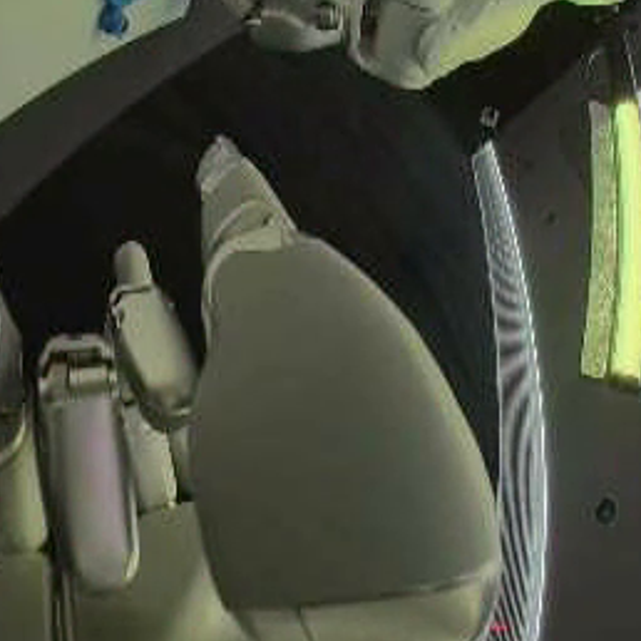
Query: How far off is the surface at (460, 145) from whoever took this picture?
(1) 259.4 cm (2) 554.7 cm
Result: 1
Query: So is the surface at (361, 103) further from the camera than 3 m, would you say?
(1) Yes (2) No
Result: 2
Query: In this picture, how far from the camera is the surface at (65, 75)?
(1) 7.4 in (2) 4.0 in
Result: 1
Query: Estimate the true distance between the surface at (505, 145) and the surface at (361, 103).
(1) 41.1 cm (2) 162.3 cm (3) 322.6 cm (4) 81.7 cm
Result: 2
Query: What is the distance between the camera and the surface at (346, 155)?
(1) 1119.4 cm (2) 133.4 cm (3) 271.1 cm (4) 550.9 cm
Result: 2
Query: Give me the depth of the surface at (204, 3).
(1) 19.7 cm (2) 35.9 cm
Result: 2
